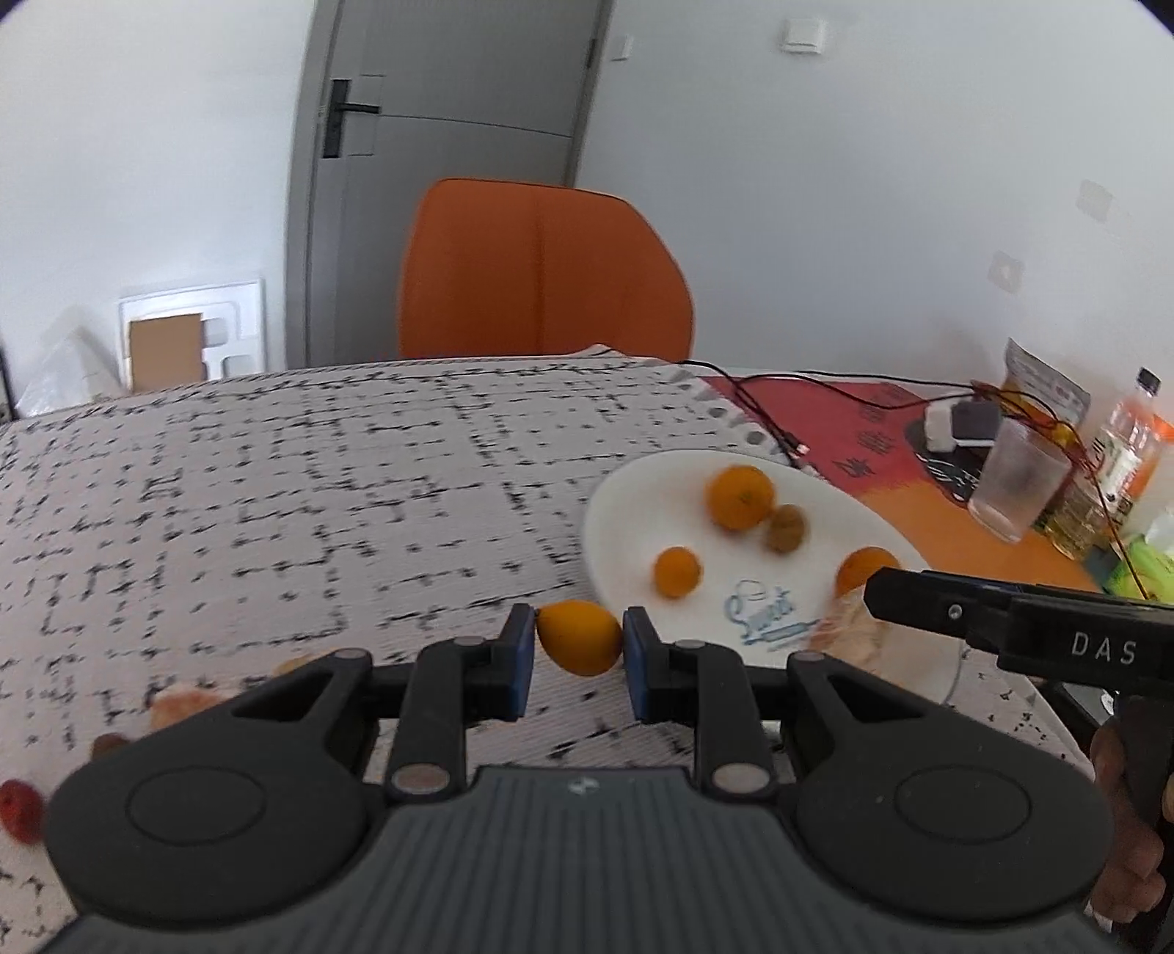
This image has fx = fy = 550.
> Could you tell me the width of the small orange fruit seen at column 739, row 498 (m)? A rough figure will do.
0.04m
> Give the depth of the small orange fruit seen at column 739, row 498 relative to the camera. Answer in m. A rough figure will do.
0.30m
